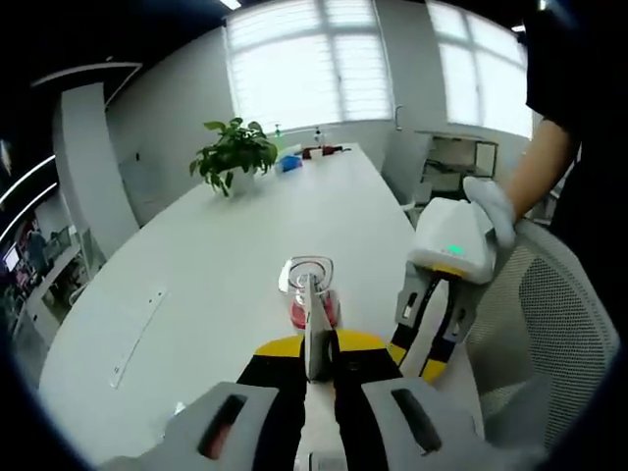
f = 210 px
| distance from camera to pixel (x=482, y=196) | 0.108 meters |
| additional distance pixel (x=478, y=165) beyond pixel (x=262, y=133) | 1.141 meters |
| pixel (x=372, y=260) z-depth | 0.393 meters |
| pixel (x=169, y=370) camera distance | 0.218 meters |
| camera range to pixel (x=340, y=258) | 0.411 meters |
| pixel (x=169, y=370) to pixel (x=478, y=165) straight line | 3.106 meters |
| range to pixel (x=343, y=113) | 2.001 meters |
